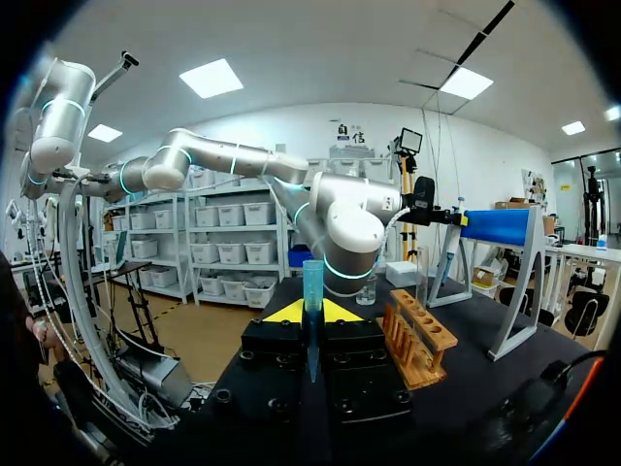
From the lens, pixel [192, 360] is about 1.091 metres away.
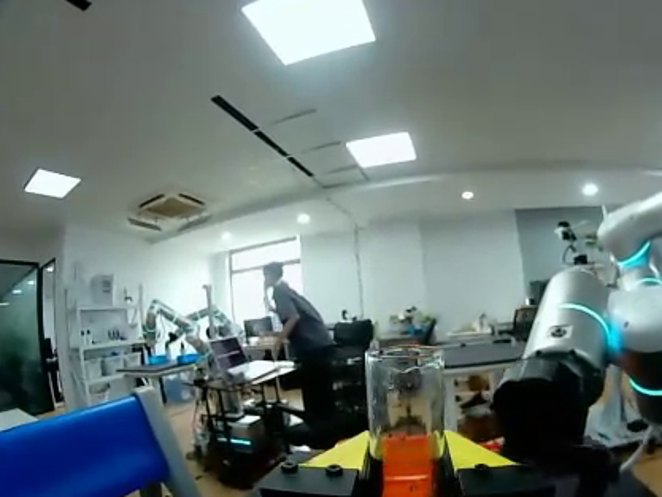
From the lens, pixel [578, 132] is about 2.542 metres away.
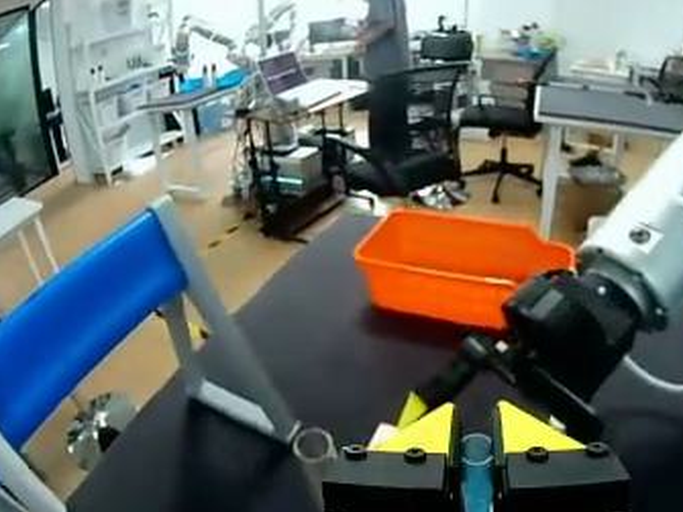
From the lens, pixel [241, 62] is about 2.587 metres away.
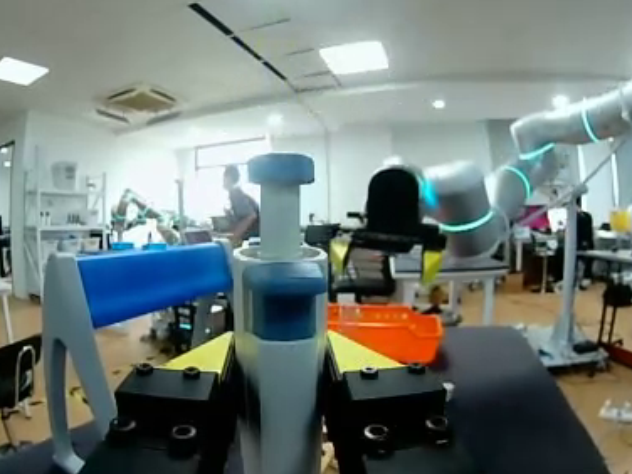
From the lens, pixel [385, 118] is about 5.054 metres away.
